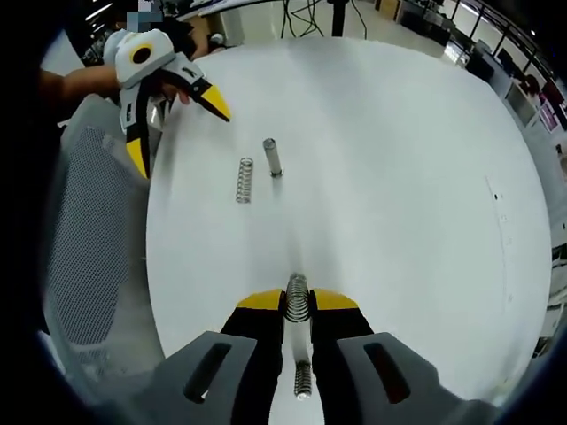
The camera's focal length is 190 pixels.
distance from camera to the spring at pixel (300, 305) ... 10.5 cm.
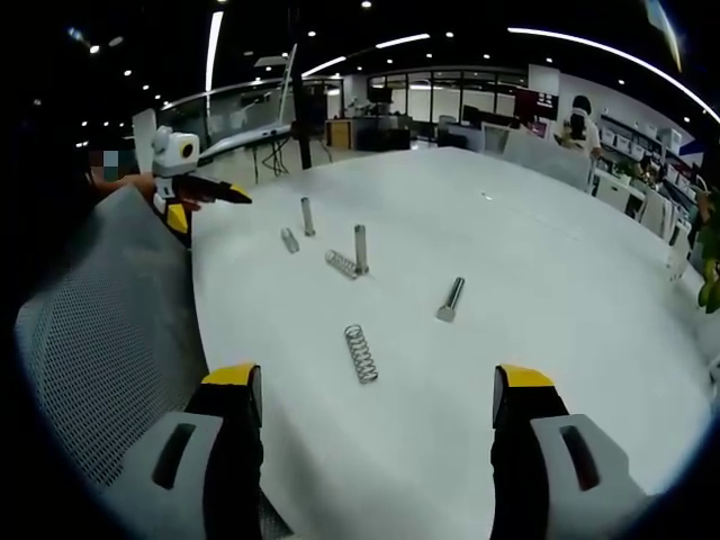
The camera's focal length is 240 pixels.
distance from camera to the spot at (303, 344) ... 19.8 cm.
